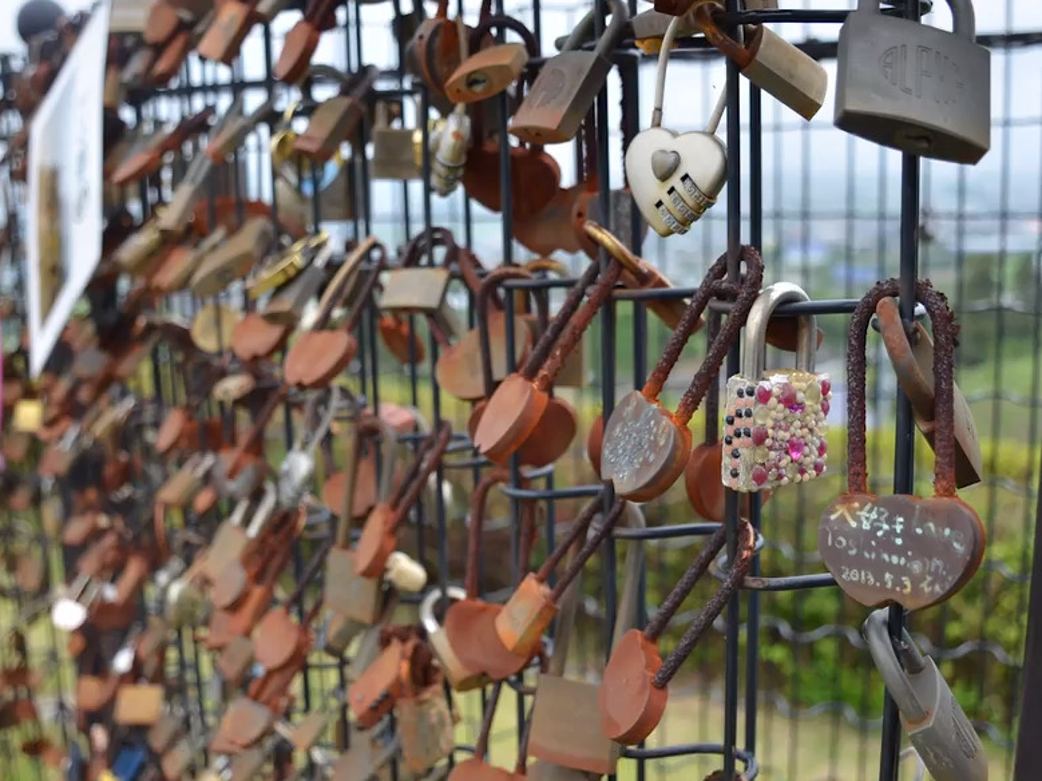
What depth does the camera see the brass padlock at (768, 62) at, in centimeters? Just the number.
47.6
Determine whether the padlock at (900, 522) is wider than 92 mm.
No
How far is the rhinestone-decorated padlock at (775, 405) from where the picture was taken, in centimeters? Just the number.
45.1
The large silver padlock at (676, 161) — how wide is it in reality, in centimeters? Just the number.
3.4
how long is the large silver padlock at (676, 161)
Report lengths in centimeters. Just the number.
7.0
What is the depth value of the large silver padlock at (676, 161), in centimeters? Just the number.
49.5
